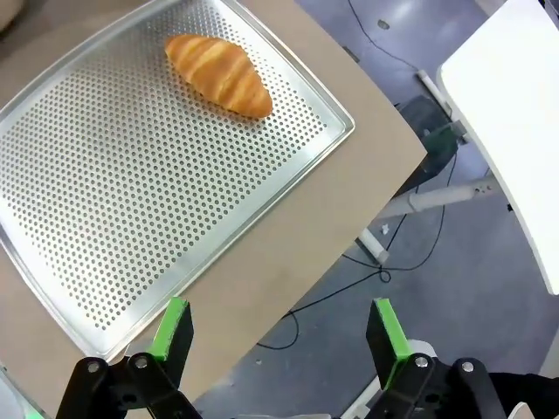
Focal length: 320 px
By my estimate, the tray @ (106, 219) is 29.1 centimeters from the camera.
Point (42, 252) sits 26.6 centimeters from the camera.
The range from the camera to point (32, 95) is 27.4 centimeters.
